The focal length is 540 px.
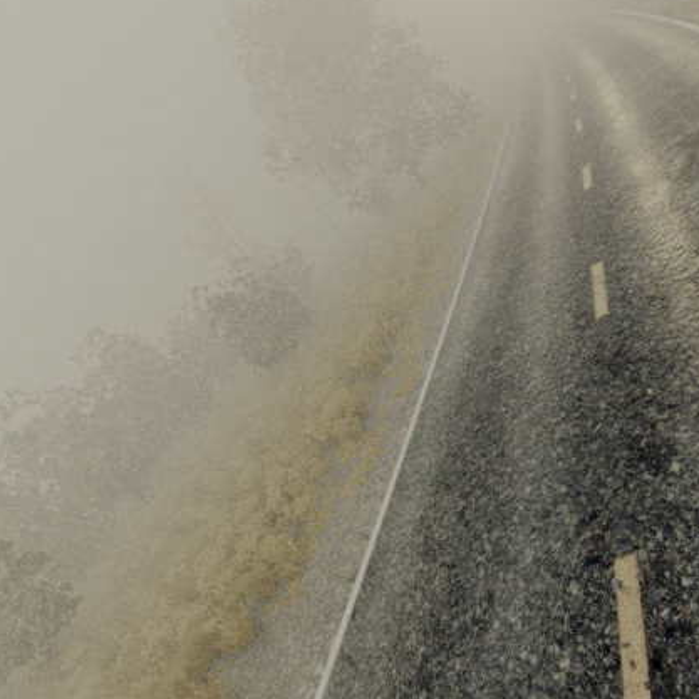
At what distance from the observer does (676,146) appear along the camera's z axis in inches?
339

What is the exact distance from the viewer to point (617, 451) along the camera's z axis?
4751 millimetres

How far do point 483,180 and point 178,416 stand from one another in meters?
18.8

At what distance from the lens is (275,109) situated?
3087 cm

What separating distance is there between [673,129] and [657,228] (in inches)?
144

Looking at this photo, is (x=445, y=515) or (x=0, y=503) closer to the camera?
(x=445, y=515)

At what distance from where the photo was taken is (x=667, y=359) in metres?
5.09

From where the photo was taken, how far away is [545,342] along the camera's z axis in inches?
284

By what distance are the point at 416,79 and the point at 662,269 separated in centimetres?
2478

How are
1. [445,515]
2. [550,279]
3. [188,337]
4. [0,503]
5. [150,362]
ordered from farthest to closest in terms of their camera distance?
[188,337]
[150,362]
[0,503]
[550,279]
[445,515]

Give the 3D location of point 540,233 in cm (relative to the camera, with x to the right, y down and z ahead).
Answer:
(394, -239, 1058)

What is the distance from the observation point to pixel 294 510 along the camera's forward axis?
10252 mm

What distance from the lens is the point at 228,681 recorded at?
791 cm

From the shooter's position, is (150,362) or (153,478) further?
(150,362)

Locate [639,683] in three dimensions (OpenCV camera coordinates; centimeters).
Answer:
(181, 206, 328)

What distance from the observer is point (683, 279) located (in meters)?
5.83

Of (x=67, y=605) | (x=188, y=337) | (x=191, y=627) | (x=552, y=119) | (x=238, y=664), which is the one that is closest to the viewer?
(x=238, y=664)

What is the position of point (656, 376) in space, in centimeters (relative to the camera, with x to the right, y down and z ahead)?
(303, 26, 505)

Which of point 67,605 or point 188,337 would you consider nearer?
point 67,605

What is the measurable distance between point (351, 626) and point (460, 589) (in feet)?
5.68

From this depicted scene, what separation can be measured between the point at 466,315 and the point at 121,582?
506 inches
